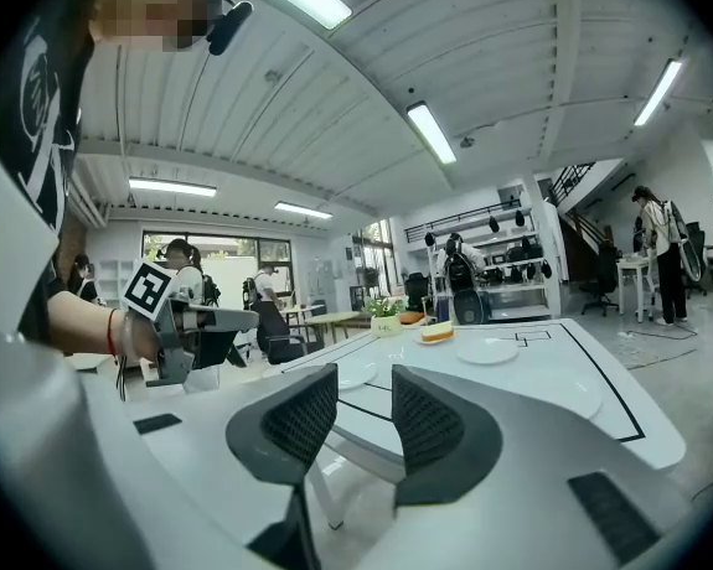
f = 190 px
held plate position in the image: Held plate not found
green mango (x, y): Green mango not visible
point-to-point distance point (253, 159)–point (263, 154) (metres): 0.2
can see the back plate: Yes
